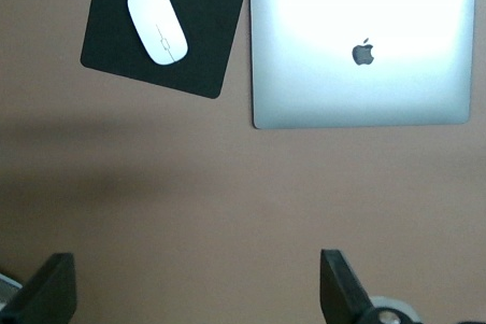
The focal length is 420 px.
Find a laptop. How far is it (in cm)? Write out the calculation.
Location: (355, 50)
Edge pixels: (252, 52), (471, 46)
Size in pixels = √((471 − 252)² + (52 − 46)²) = 219 px
True size ≈ 29.9 cm
Depth = focal length × true size ÷ size in pixels = 420 × 29.9 ÷ 219 = 57.3 cm
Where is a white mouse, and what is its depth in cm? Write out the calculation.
Location: (154, 17)
Edge pixels: (137, 33), (176, 16)
Size in pixels = √((176 − 137)² + (33 − 16)²) = 43 px
True size ≈ 5.7 cm
Depth = focal length × true size ÷ size in pixels = 420 × 5.7 ÷ 43 = 55.7 cm
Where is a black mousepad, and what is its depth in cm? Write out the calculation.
Location: (206, 3)
Edge pixels: (90, 8), (231, 43)
Size in pixels = √((231 − 90)² + (43 − 8)²) = 145 px
True size ≈ 20.5 cm
Depth = focal length × true size ÷ size in pixels = 420 × 20.5 ÷ 145 = 59.4 cm
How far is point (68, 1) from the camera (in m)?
0.59
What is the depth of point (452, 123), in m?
0.58
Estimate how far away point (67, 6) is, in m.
0.59
